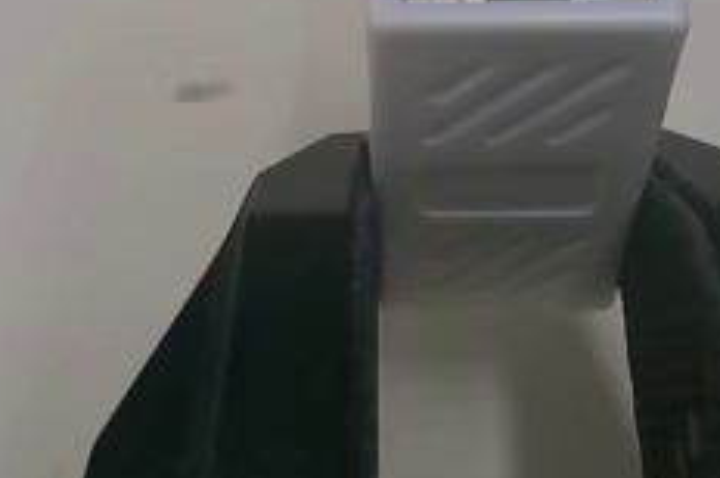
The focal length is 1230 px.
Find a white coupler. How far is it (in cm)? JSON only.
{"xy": [519, 57], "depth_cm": 8.1}
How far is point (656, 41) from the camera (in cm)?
8.0
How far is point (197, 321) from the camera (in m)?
0.071
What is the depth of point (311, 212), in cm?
8.0
